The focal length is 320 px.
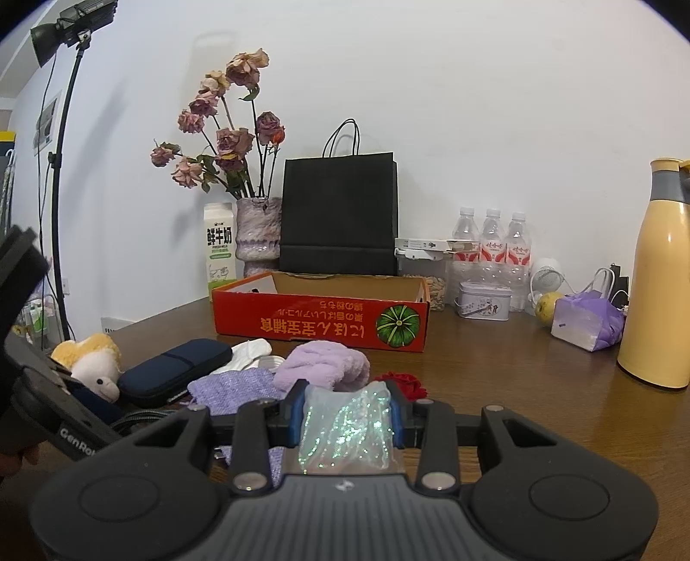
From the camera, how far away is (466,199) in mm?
680

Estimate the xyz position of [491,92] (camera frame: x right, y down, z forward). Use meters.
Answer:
(0.356, -0.535, 0.588)

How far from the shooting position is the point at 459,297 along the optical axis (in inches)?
24.81

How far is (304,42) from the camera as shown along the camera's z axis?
0.67m

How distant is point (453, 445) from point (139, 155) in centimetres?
128.9

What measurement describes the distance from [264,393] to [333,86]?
30.48 inches

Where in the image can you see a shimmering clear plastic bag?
[349, 427]

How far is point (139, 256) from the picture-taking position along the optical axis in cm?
98.5

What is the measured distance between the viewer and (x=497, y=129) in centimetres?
61.3

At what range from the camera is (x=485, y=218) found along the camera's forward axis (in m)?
0.68

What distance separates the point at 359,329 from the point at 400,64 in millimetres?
687

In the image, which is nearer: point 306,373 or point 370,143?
point 306,373

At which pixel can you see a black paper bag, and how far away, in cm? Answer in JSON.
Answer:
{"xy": [338, 216], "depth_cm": 65.9}

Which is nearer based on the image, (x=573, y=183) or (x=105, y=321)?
(x=573, y=183)

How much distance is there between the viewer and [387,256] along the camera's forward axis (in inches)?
25.36

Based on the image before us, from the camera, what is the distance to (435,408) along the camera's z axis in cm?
9.1

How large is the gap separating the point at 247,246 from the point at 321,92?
0.46 m

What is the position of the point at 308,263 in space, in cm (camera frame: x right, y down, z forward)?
(-8.3, -10.6, 69.6)

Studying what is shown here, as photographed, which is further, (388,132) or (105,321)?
(105,321)
